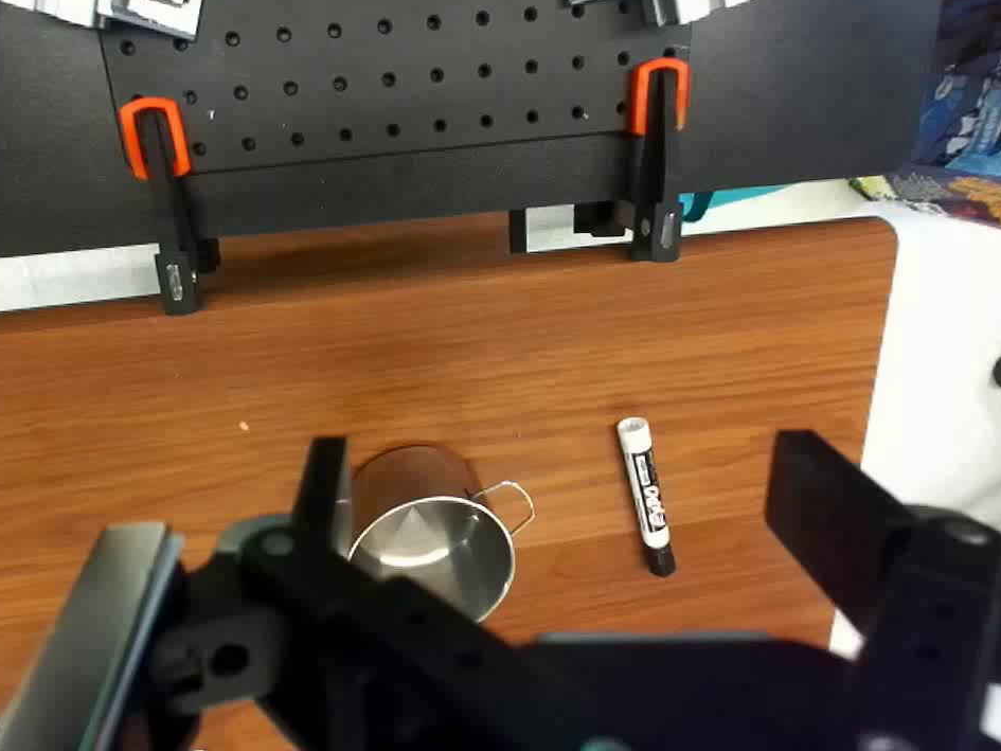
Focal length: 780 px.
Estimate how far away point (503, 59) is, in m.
0.408
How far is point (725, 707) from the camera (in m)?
0.082
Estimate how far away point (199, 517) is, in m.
0.476
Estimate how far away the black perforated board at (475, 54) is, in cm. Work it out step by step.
Real size ≈ 30.1 cm
Opposite edges: (113, 89), (688, 34)
Size in pixels = √((688 - 113)² + (89 - 34)²) = 578 px
Depth = focal length × real size / size in pixels = 780 × 30.1 / 578 = 40.6 cm
